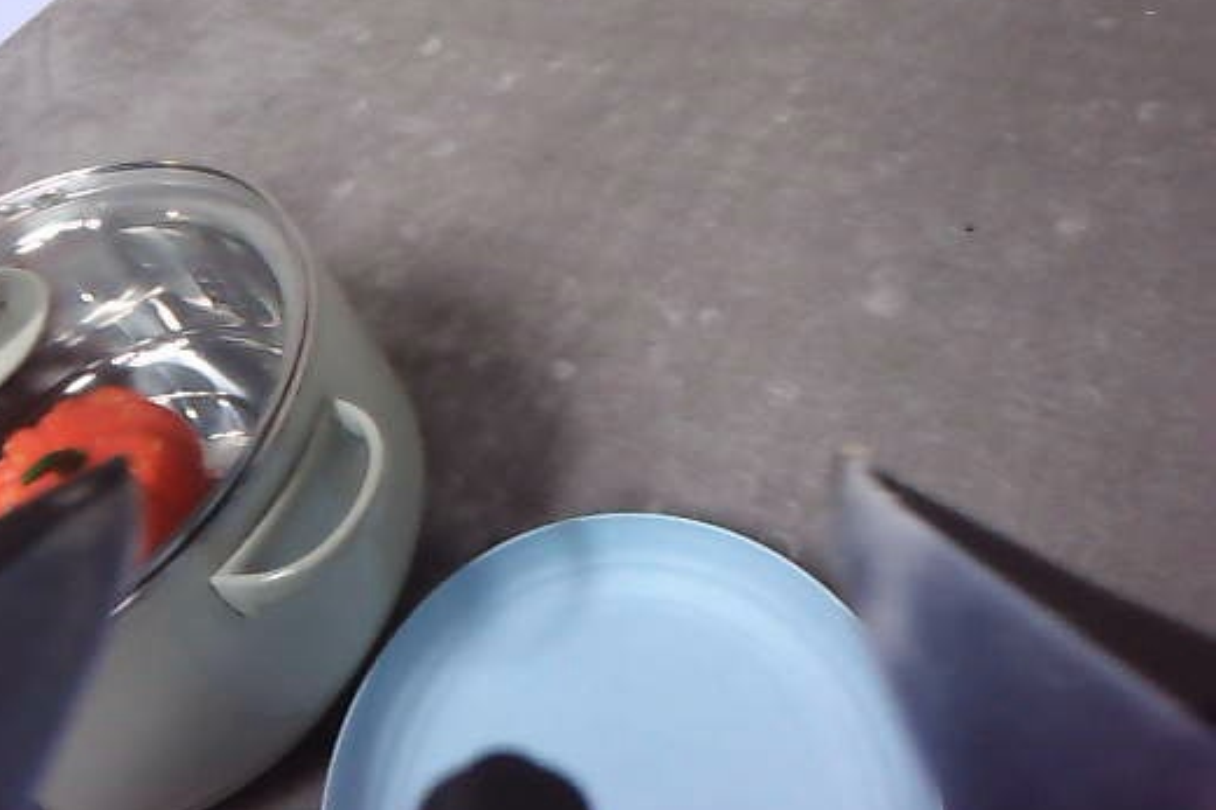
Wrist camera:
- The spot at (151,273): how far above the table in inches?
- It's 3.8 inches up.
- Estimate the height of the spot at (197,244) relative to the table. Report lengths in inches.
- It's 4.2 inches up.
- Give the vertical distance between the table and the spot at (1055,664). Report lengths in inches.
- It's 11.5 inches up.
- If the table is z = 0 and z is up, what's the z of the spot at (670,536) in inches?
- Its height is 0.8 inches.
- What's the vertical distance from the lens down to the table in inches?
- The camera is at 14.9 inches.
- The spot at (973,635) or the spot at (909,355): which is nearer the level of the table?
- The spot at (909,355) is lower.
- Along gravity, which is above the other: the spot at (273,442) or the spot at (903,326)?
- It's the spot at (273,442).
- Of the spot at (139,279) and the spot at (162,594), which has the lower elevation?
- The spot at (139,279) is lower.
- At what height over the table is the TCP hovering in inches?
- I'd estimate 10.6 inches.
